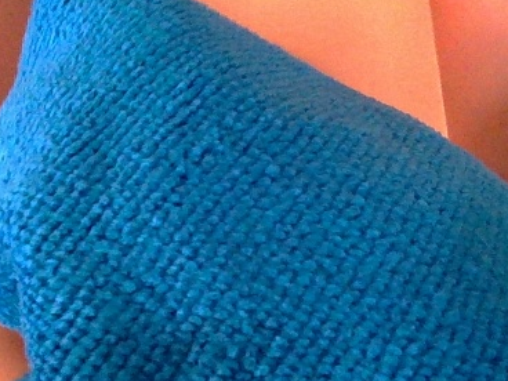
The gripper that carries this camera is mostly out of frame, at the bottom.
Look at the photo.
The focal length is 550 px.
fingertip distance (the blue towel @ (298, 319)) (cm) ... 3.7
